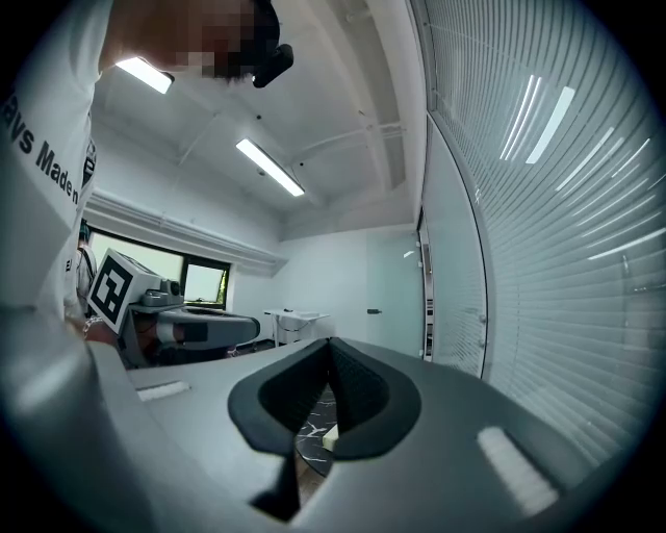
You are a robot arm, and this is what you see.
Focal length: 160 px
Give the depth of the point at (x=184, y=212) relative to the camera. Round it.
2.0 m
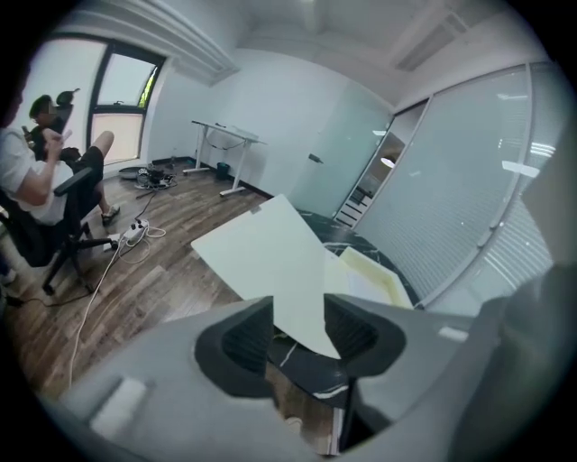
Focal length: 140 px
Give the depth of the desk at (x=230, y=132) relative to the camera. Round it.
1.4 m
